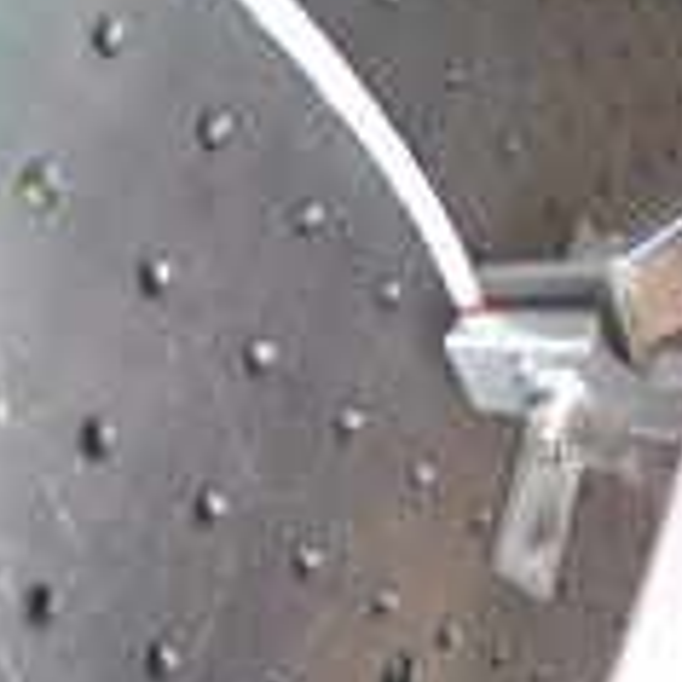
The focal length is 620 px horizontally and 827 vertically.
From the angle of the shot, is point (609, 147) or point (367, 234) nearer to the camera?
point (367, 234)

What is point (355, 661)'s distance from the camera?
136 mm

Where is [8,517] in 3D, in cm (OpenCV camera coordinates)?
(-5.6, 2.2, 9.3)

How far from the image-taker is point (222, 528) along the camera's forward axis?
0.384ft

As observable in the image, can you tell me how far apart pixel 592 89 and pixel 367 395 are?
12.5 cm

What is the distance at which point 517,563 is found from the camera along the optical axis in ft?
0.545

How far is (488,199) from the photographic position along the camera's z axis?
162 millimetres

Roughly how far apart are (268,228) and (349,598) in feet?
0.210

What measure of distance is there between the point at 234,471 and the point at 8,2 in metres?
0.078

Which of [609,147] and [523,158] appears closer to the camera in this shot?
[523,158]

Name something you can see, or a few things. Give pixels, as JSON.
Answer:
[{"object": "cord", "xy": [343, 112]}]

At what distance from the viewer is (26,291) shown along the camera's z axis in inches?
3.76

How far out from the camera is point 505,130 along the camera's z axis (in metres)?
0.167

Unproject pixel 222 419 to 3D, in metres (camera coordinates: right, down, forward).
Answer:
(-0.023, 0.011, 0.117)

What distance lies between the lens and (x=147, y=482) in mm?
108

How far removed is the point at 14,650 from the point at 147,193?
0.066m

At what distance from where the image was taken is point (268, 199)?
12.3 centimetres

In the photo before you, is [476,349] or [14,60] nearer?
[14,60]
